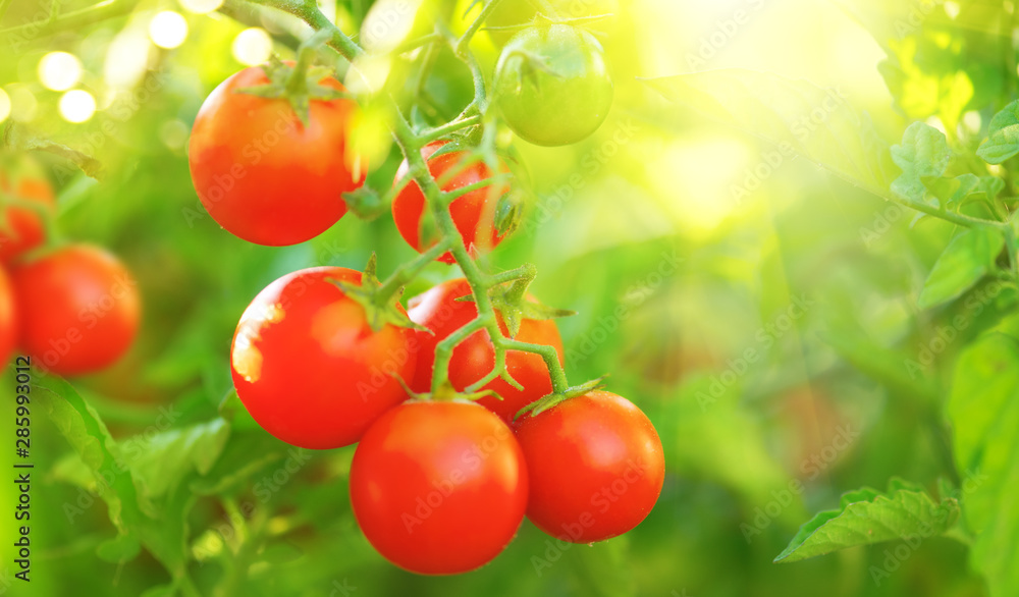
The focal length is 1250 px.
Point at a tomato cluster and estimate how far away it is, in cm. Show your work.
Position in the image: (393, 351)
Endpoints: (291, 66), (516, 531)
Apparent size = sqrt((516 - 291)^2 + (531 - 66)^2) = 517 px
True size: about 8.9 cm
Depth = focal length * true size / apparent size = 1250 * 8.9 / 517 = 21.5 cm
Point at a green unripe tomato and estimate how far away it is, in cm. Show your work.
Position in the image: (553, 85)
Endpoints: (543, 24), (564, 144)
Apparent size = sqrt((564 - 543)^2 + (144 - 24)^2) = 122 px
True size: about 2.1 cm
Depth = focal length * true size / apparent size = 1250 * 2.1 / 122 = 21.5 cm
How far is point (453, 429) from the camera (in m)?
0.211
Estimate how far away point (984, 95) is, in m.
0.285
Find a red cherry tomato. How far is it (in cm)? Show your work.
Position in the image: (316, 361)
Endpoints: (257, 297), (373, 420)
Apparent size = sqrt((373 - 257)^2 + (420 - 297)^2) = 169 px
True size: about 2.9 cm
Depth = focal length * true size / apparent size = 1250 * 2.9 / 169 = 21.4 cm
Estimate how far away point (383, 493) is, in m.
0.211
